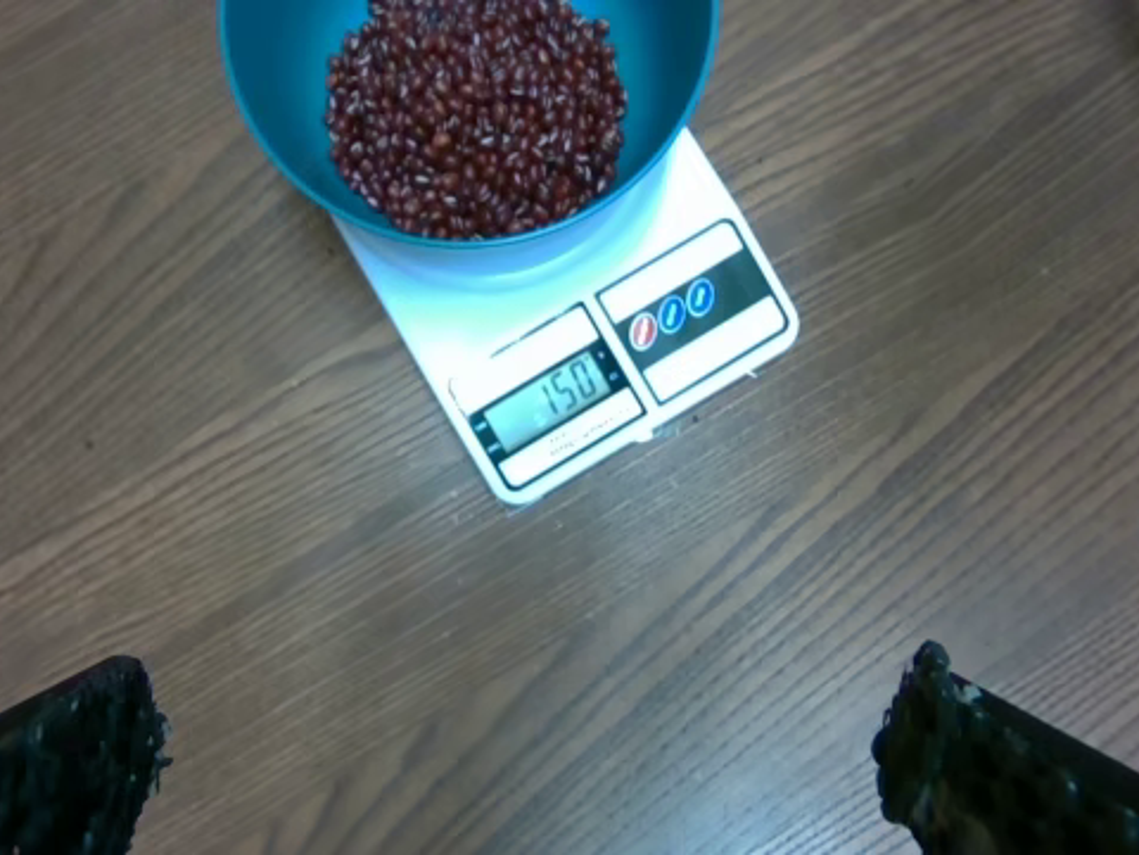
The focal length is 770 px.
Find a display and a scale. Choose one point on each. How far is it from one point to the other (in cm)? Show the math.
Display: pixel (573, 388), depth ≈ 33.2 cm
Scale: pixel (577, 331), depth ≈ 33.0 cm
Gap across the image ≈ 2.4 cm
Depth gap = 33.2 − 33.0 = 0.2 cm
Straight-line distance = √(gap across the image² + depth gap²) = √(2.4² + 0.2²) = 2.4 cm
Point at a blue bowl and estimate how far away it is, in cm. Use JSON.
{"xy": [283, 34], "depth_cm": 28.8}
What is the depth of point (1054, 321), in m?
0.349
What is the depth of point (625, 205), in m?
0.330
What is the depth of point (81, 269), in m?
0.355
